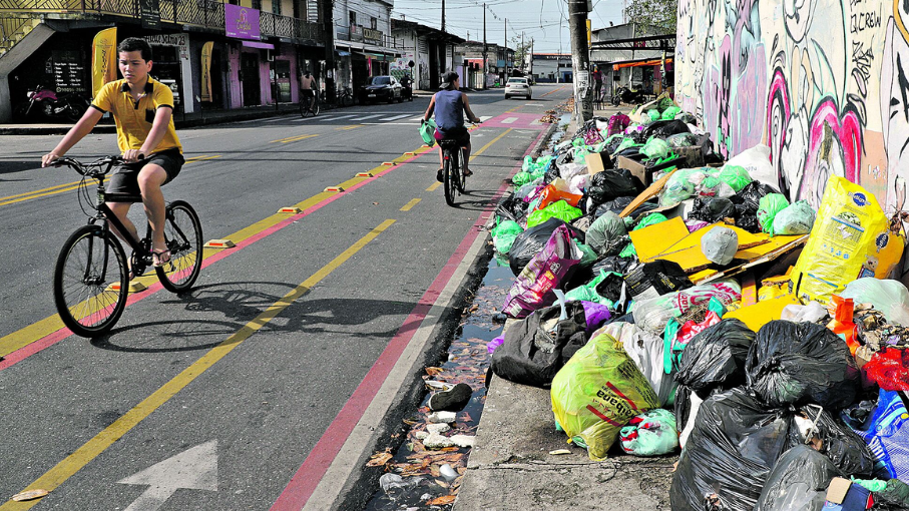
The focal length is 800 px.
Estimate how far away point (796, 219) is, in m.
5.617
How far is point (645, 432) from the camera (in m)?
3.762
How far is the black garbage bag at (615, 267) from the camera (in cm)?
618.0
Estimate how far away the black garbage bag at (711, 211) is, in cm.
664.5
